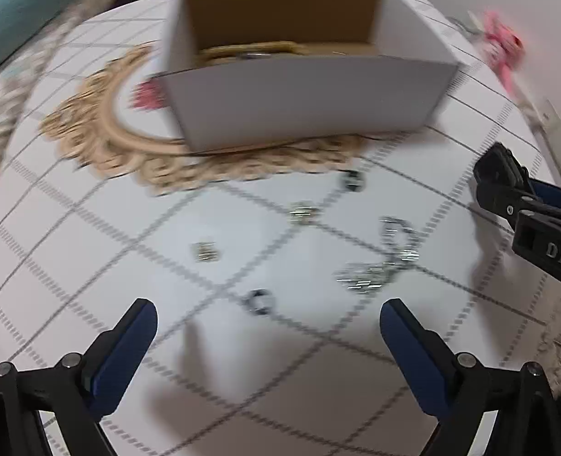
Q1. what is distance of the spot at x=299, y=333 to the camera
(Unit: inches) Roughly is fine. Digits only.
A1. 6

Q2. How far apart are the spot at x=459, y=313 and the spot at x=270, y=58 in real space, point to point (inches)? Roughly is fine. Digits only.
A2. 7

Q3. If I'm looking through this camera, how far away is the spot at x=459, y=313 (inches)? Roughly is fine. Digits only.
A3. 6

Q4. How far is the spot at x=424, y=227 away from the spot at x=203, y=287 (inches)? Roughly is fine. Digits only.
A4. 5

Q5. Roughly how far is the spot at x=183, y=134 from the spot at x=373, y=115 in the actual scene (inches)? Roughly is fine. Digits only.
A5. 5

